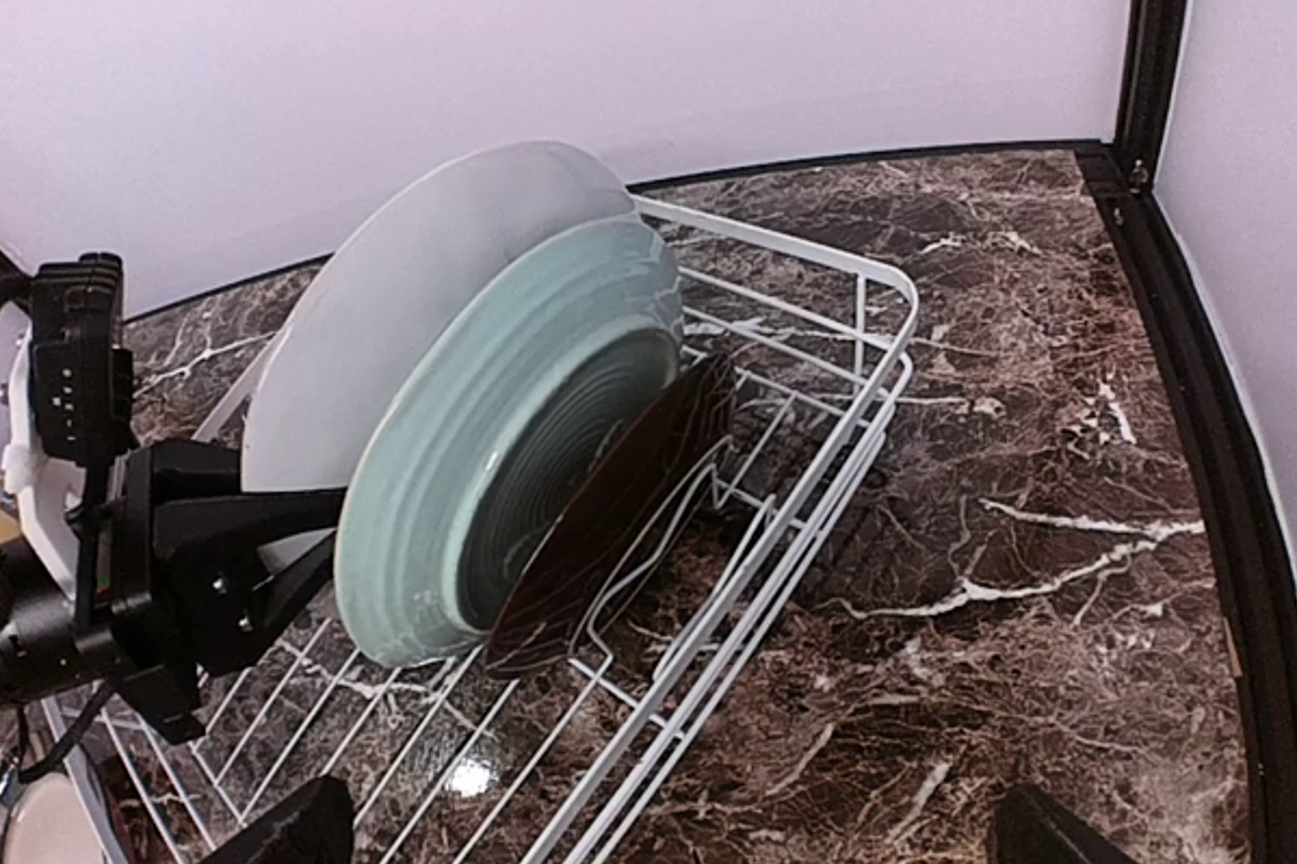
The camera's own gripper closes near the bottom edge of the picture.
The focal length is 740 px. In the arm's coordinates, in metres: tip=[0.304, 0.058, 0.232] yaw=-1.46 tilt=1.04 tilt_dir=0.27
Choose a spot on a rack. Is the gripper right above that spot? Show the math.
Rack: at (496, 791)
Going straight down, the gripper lands at: (812, 862)
Gap right in the picture ≈ -0.149 m
Gap up in the picture ≈ 0.035 m
Picture right, in the arm's axes = (cos(yaw), sin(yaw)) = (cos(-1.46), sin(-1.46)) = (0.111, -0.994)
Picture up, in the arm's axes = (-sin(yaw), cos(yaw)) = (0.994, 0.111)
Move = gap right × picture right + gap up × picture up = -0.149 × (0.111, -0.994) + 0.035 × (0.994, 0.111) = (0.018, 0.152) m
New position = tip + move = (0.304, 0.058) + (0.018, 0.152) = (0.322, 0.210) m
Length of the move = √(0.018² + 0.152²) = 0.153 m
Lined up (within 0.02 m)? 0.153 ≥ 0.02, so no
